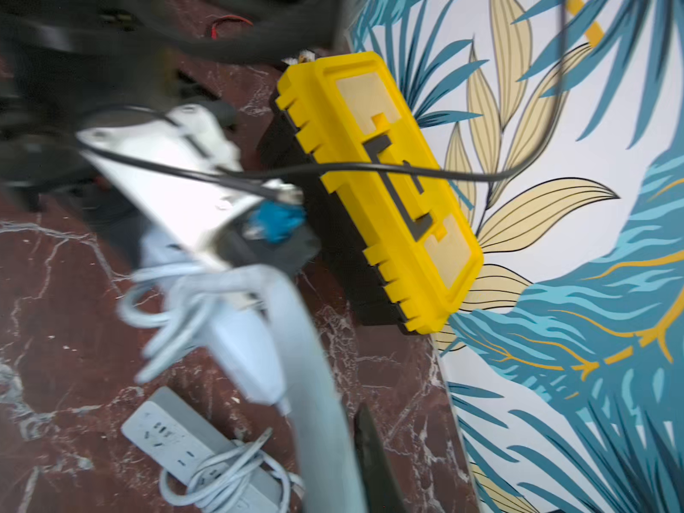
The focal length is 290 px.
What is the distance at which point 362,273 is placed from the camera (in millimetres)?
420

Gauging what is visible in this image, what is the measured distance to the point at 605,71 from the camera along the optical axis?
37.8 cm

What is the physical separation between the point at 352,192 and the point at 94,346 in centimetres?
31.2

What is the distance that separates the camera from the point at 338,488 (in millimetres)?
62

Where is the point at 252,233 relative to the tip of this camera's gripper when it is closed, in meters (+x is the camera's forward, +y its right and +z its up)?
(0.019, -0.038, 0.058)

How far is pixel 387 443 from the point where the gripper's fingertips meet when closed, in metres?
0.457

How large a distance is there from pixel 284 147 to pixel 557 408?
1.939 feet

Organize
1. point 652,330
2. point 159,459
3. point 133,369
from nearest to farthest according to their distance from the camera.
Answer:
point 159,459
point 133,369
point 652,330

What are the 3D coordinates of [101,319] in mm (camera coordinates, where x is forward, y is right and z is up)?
(308, -252, -61)

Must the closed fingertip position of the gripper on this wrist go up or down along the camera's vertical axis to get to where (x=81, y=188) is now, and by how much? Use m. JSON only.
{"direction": "up", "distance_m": 0.074}

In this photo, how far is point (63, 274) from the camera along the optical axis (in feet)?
0.979

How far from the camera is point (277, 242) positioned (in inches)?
4.65

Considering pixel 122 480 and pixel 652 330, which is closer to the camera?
pixel 122 480

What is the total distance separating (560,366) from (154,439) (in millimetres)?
574

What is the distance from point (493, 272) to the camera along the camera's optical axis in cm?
52.9

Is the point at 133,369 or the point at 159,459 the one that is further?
the point at 133,369

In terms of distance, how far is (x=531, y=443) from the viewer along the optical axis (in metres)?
0.518

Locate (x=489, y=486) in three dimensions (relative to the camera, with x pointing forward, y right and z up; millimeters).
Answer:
(589, 304, -440)

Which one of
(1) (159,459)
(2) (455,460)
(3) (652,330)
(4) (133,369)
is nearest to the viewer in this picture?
(1) (159,459)

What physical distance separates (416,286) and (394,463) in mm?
308

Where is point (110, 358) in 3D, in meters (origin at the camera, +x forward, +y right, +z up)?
(0.306, -0.240, -0.099)

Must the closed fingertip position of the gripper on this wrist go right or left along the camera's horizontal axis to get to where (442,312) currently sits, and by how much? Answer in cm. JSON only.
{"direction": "right", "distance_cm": 12.5}

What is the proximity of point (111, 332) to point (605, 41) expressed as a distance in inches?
27.23

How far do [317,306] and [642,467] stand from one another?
52.0 centimetres

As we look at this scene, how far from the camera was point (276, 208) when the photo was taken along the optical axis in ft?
0.376

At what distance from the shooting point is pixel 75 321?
29.6 cm
